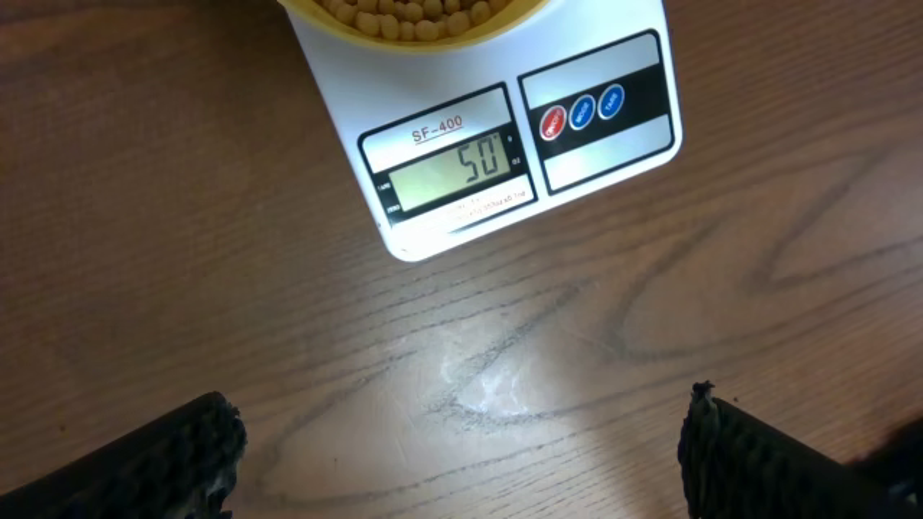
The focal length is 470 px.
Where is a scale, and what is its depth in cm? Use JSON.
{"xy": [492, 129], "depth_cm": 20.4}
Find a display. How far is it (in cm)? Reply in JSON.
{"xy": [463, 166], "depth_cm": 20.7}
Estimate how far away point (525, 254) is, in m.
0.241
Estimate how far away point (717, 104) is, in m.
0.241
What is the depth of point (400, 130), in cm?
19.7
